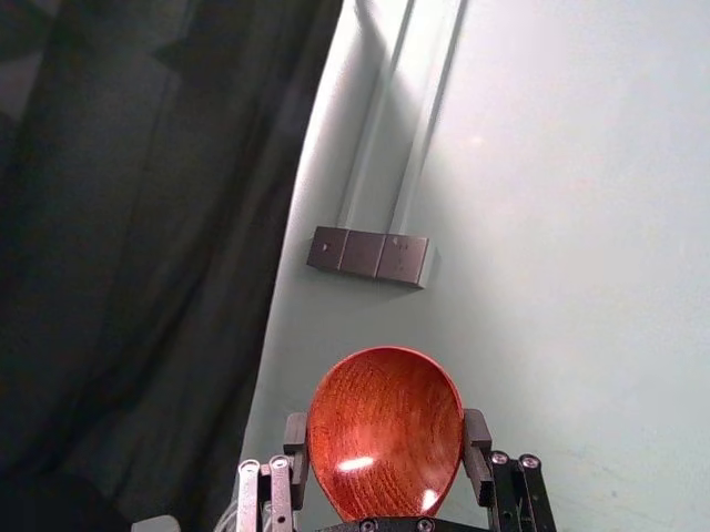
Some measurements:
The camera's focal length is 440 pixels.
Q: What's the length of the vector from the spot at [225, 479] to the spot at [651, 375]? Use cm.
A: 73.5
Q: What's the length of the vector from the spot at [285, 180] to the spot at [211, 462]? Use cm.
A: 59.0
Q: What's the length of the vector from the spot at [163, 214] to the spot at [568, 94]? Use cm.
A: 74.3
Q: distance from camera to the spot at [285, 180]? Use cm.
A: 94.6
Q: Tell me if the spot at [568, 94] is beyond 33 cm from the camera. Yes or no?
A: yes
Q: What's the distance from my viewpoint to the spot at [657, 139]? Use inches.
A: 25.6
